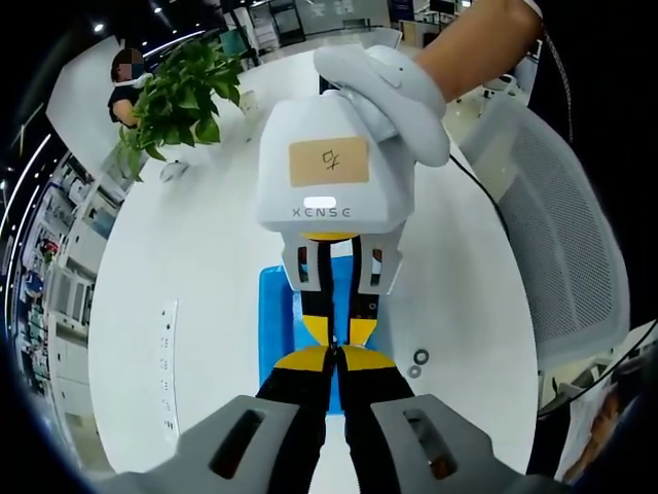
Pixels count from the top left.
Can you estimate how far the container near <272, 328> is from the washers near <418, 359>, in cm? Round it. 18
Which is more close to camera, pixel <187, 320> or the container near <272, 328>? container near <272, 328>
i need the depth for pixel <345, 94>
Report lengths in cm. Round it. 6
